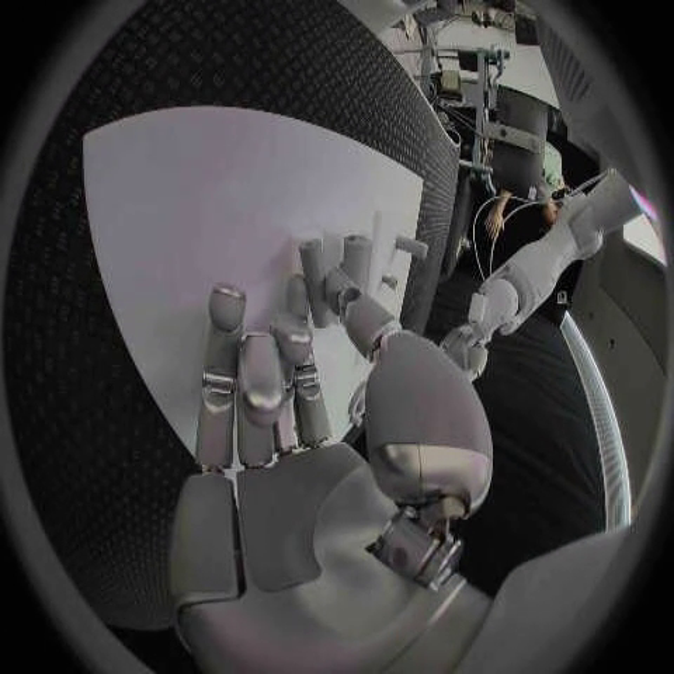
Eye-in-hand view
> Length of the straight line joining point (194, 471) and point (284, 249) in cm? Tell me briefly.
Around 16.0 cm, point to point.
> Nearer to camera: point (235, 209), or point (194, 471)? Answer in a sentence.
Point (235, 209) is in front.
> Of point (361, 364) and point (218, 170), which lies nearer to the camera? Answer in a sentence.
Point (218, 170) is closest.
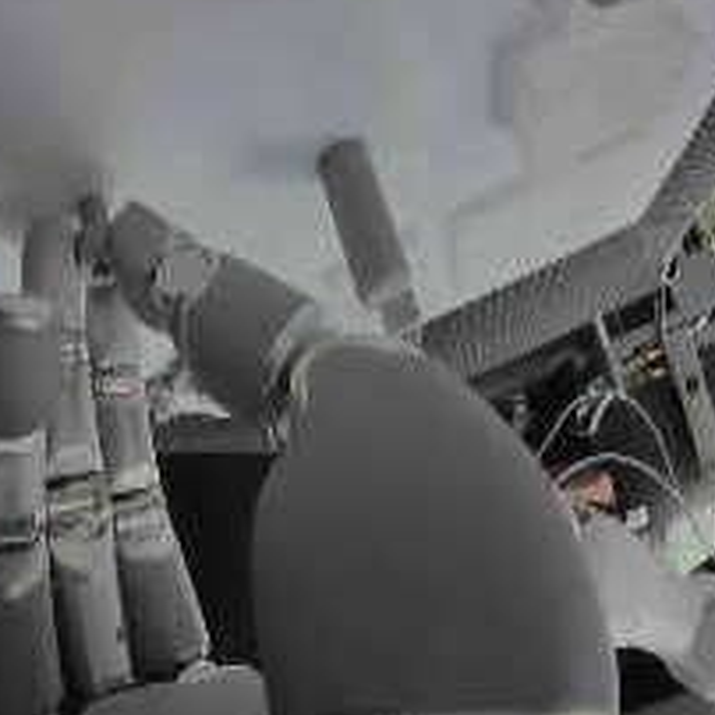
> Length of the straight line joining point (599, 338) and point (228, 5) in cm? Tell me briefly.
Around 136.8 cm, point to point.
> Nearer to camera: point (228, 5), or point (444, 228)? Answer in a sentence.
Point (228, 5) is in front.
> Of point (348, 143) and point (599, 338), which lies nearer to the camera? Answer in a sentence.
Point (348, 143) is closest.
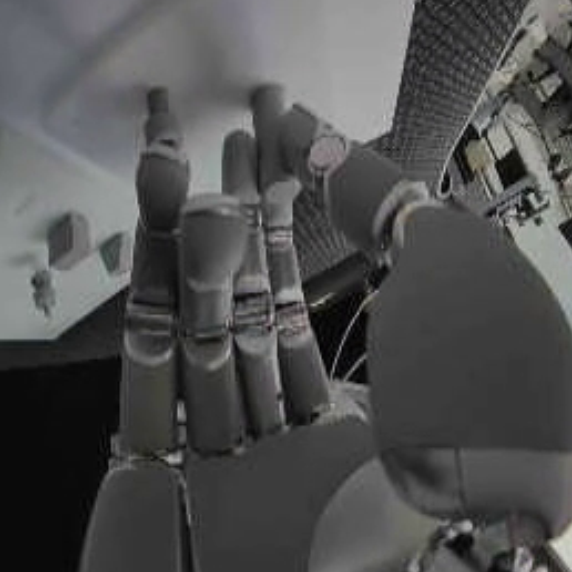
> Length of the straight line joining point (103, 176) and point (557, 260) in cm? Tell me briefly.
Around 413.5 cm, point to point.
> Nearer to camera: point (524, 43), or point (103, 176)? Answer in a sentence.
Point (103, 176) is in front.
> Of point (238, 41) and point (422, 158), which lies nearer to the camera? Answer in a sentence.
Point (238, 41) is closest.
